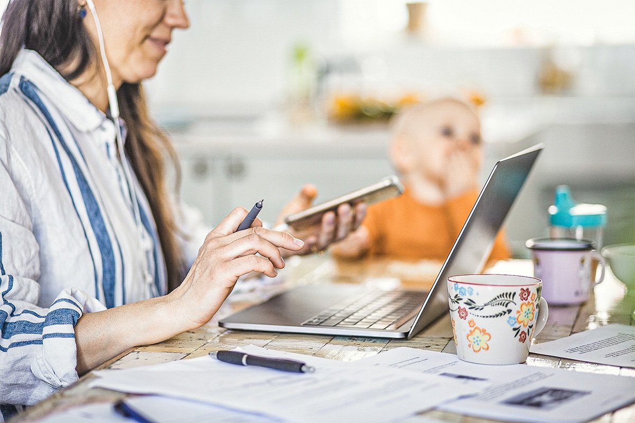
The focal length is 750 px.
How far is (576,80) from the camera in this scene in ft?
13.5

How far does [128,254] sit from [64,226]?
0.14 metres

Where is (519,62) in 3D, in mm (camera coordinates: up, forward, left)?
(835, 4160, -1127)

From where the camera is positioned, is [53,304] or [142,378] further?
[53,304]

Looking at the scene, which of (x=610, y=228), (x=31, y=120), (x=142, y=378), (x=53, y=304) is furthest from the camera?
(x=610, y=228)

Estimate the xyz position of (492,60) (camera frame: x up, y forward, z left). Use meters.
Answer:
(0.85, 4.18, -0.98)

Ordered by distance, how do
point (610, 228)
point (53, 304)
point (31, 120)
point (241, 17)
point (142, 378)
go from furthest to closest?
1. point (241, 17)
2. point (610, 228)
3. point (31, 120)
4. point (53, 304)
5. point (142, 378)

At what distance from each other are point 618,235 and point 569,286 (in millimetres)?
2157

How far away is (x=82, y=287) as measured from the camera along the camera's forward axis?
108 cm

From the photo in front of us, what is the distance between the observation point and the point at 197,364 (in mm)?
784

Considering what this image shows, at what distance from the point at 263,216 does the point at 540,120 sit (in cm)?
162

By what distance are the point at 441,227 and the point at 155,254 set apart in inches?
35.0

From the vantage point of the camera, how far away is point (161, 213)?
1.36 meters

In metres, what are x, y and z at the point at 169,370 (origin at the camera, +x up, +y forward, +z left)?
(-0.16, 0.76, 0.15)

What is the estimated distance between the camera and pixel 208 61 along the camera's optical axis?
172 inches

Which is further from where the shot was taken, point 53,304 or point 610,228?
point 610,228

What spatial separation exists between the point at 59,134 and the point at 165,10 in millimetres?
299

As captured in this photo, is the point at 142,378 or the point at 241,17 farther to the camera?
the point at 241,17

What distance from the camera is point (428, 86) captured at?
4.15 m

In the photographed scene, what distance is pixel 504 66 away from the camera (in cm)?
418

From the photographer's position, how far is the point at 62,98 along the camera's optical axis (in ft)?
3.80

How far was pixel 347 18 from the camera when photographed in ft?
14.0

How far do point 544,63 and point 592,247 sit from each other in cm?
324
